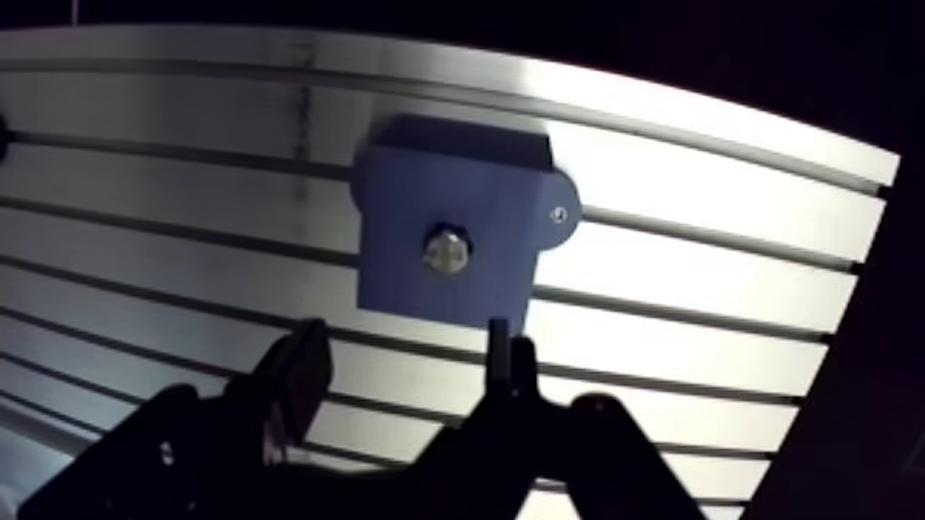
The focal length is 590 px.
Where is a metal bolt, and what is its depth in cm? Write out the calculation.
Location: (447, 249)
Endpoints: (425, 245), (470, 257)
Size in pixels = √((470 - 425)² + (257 - 245)²) = 47 px
Real size ≈ 1.8 cm
Distance from the camera = focal length · real size / size in pixels = 590 · 1.8 / 47 = 22.6 cm
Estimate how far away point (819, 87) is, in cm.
104.1
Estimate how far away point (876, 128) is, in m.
1.07
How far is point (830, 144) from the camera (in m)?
0.28
